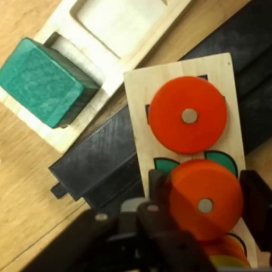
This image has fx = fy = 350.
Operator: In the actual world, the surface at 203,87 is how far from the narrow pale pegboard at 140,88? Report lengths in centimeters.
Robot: 3.2
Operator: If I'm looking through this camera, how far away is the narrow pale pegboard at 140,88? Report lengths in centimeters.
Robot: 17.3
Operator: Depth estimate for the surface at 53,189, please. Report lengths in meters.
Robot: 0.213
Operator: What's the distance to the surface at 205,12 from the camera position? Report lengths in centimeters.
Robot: 19.7
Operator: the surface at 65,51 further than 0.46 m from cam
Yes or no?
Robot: No.
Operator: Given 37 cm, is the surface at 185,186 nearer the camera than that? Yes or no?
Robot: Yes.
